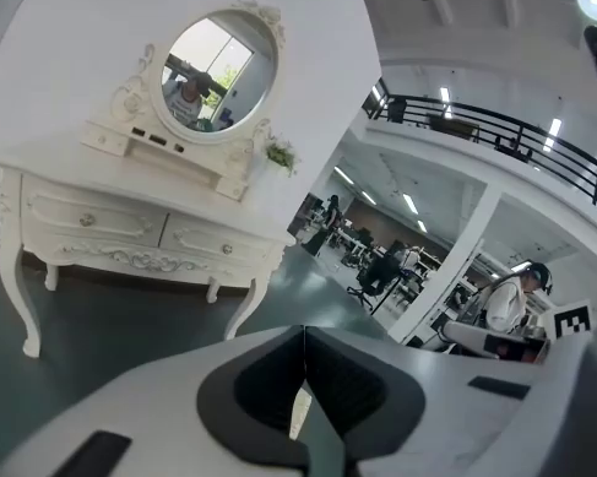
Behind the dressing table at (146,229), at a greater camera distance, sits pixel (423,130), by 1.84 meters.
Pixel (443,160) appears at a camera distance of 2.07 meters.
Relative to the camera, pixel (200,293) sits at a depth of 1.17 meters.
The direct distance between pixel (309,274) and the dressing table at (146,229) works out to 2.45 meters.
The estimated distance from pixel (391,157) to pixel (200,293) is 3.63 meters.
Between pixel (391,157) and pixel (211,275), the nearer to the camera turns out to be pixel (211,275).
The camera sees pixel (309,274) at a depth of 2.74 meters.
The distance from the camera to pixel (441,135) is 2.07 meters.
